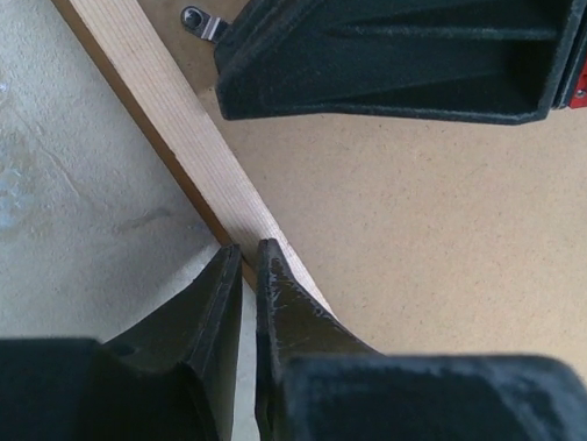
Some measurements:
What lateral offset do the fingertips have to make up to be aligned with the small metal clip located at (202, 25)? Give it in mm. left 14 millimetres
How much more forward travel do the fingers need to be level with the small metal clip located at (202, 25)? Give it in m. 0.047 metres
